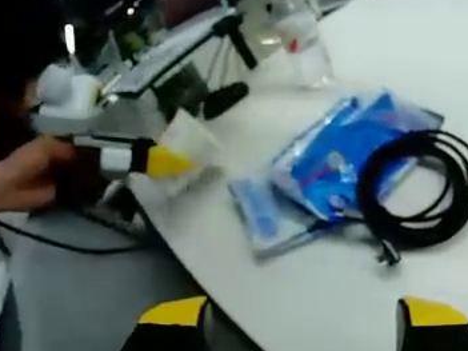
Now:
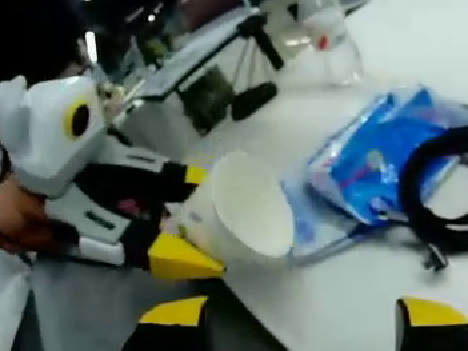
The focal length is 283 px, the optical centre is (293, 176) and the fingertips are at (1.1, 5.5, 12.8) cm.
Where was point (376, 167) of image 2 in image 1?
[336, 167]
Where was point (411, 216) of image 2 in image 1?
[366, 214]
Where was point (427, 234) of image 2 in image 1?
[382, 231]
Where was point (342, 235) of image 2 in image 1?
[301, 230]
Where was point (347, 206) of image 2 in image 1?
[307, 203]
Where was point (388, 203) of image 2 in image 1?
[346, 201]
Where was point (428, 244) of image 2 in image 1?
[382, 241]
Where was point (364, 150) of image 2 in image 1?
[326, 150]
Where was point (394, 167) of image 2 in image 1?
[353, 167]
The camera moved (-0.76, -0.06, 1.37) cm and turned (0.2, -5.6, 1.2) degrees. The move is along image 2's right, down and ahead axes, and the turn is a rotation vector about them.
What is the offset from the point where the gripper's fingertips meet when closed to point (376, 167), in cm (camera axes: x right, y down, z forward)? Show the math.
Same point in image 1: (336, 167)
Lens distortion: too large to triangulate
Depth by eye ≈ 23.1 cm
Right of the camera ≈ 7.0 cm
Down from the camera ≈ -0.7 cm
Offset = (right, down, depth) - fingertips = (7.0, -0.7, 23.1) - (1.1, 5.5, 12.8) = (5.9, -6.2, 10.3) cm
Between the fingers? no
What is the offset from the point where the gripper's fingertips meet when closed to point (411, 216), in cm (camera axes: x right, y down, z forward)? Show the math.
Same point in image 1: (366, 214)
Lens distortion: too large to triangulate
Depth by eye ≈ 18.4 cm
Right of the camera ≈ 8.2 cm
Down from the camera ≈ 2.8 cm
Offset = (right, down, depth) - fingertips = (8.2, 2.8, 18.4) - (1.1, 5.5, 12.8) = (7.1, -2.7, 5.6) cm
Between the fingers? no
